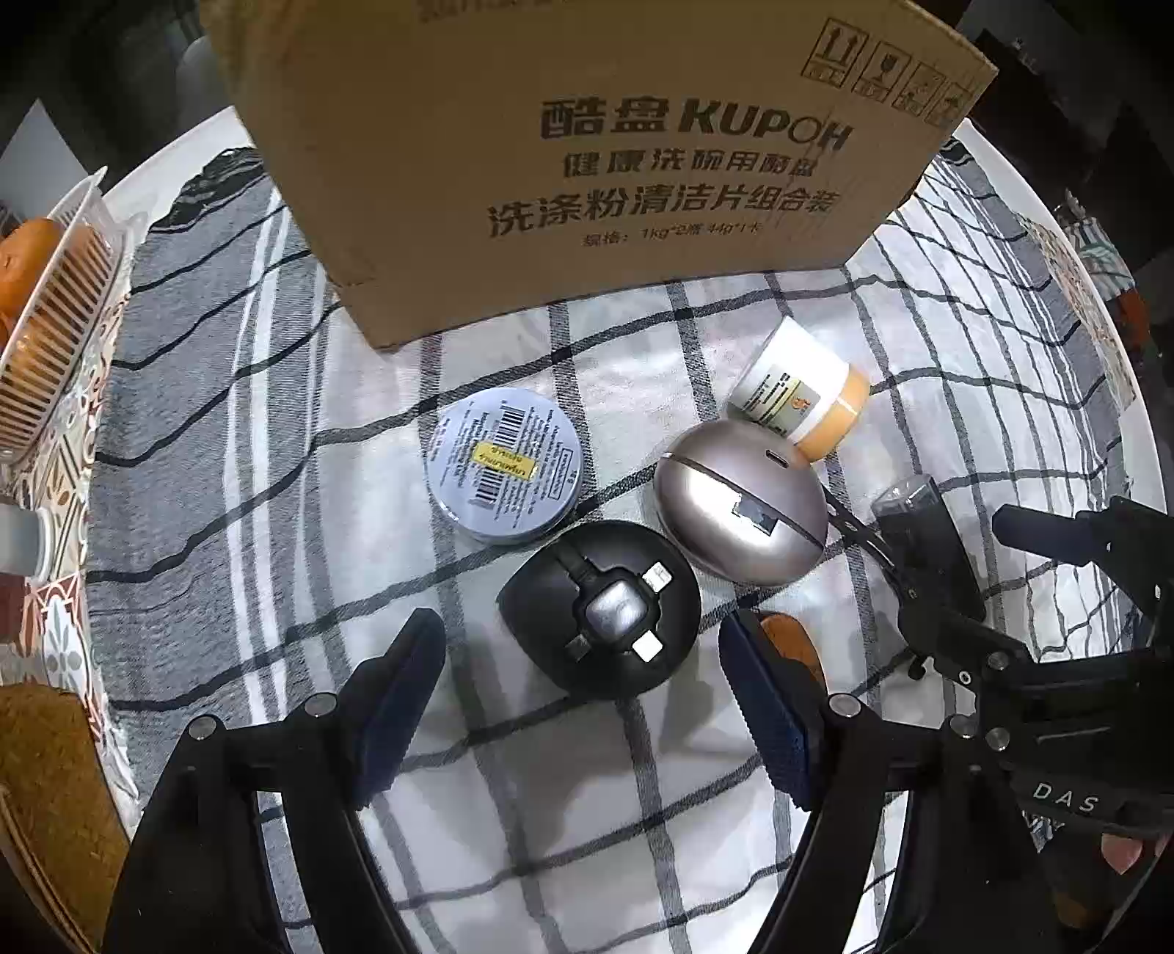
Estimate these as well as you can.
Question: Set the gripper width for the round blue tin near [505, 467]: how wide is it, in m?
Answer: Roughly 0.048 m.

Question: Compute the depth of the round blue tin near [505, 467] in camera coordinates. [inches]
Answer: I'd say 5.3 in.

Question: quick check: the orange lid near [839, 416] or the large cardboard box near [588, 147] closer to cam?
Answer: That would be the large cardboard box.

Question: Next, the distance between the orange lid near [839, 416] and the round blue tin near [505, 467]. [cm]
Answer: Close to 10.9 cm.

